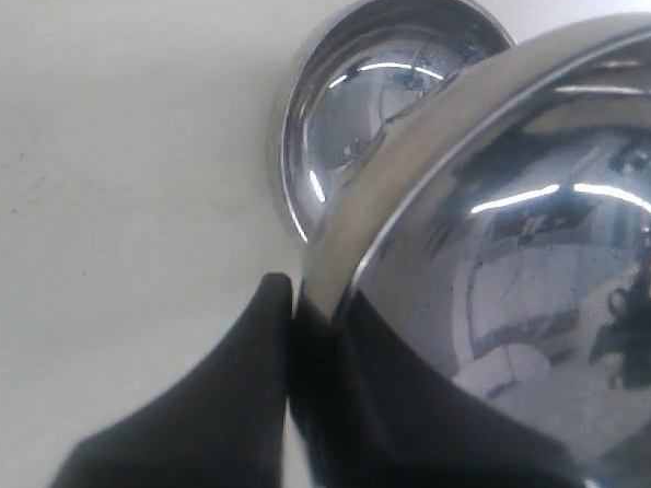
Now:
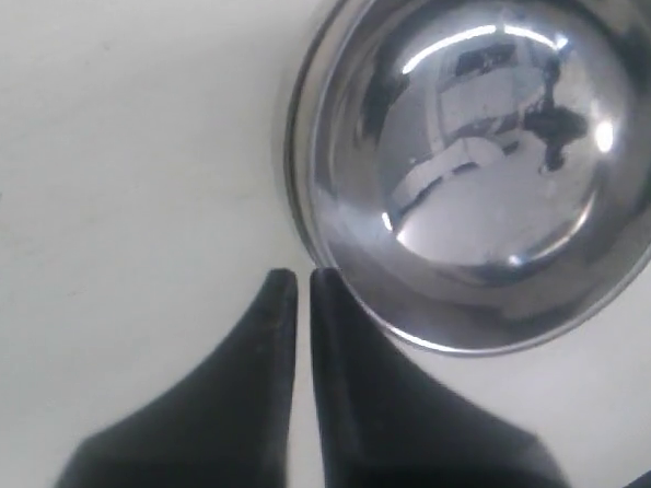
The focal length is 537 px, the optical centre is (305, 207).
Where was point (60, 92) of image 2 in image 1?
[111, 105]
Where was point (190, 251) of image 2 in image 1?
[192, 247]
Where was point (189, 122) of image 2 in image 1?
[206, 142]
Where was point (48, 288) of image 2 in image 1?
[70, 264]
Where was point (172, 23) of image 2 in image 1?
[204, 67]
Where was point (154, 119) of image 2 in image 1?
[179, 136]
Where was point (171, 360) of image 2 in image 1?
[161, 344]
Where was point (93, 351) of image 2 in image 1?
[96, 327]
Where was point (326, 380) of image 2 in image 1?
on the gripper
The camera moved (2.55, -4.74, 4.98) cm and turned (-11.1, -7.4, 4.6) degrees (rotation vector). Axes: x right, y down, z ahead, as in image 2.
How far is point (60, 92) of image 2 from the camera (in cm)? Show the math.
Match in image 1: (111, 105)
Lens distortion: small
Corrected for the turn = (111, 105) rotated by (11.1, 7.4, -4.6) degrees = (166, 12)
Parallax in x = 166 - 60 = 106 px
Pixels from centre = 166 - 305 = -139 px
Depth = (focal length · move right - pixels from centre · move ahead) / parallax = (537 · 2.55 - (-139) · 4.98) / 106 = (1369.35 - (-692.22)) / 106 = 2061.57 / 106 = 19.4 cm
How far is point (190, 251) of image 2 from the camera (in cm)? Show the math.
Match in image 1: (192, 247)
Lens distortion: small
Corrected for the turn = (192, 247) rotated by (11.1, 7.4, -4.6) degrees = (262, 149)
Parallax in y = 149 - 251 = -102 px
Pixels from centre = 149 - 207 = -58 px
Depth = (focal length · move down - pixels from centre · move ahead) / parallax = (537 · (-4.74) - (-58) · 4.98) / (-102) = (-2545.38 - (-288.84)) / (-102) = -2256.54 / (-102) = 22.1 cm
